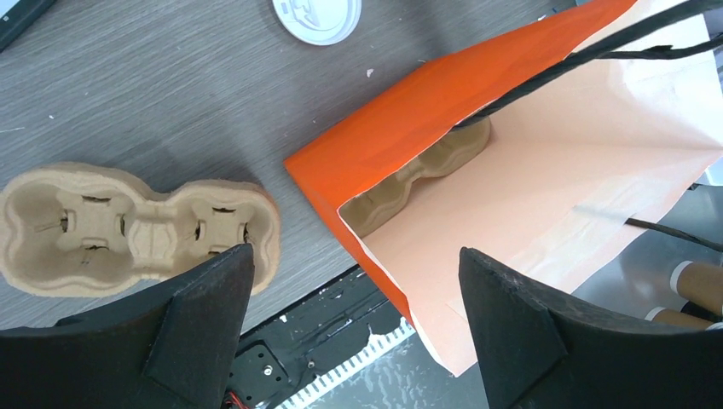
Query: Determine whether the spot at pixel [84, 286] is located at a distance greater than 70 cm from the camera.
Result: no
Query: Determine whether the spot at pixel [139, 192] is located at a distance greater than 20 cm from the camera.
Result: yes
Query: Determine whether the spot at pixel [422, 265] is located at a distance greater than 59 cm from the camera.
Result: no
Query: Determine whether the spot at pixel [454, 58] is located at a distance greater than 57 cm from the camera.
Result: no
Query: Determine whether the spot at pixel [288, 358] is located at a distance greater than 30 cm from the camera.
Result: yes
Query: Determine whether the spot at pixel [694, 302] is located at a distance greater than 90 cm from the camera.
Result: no
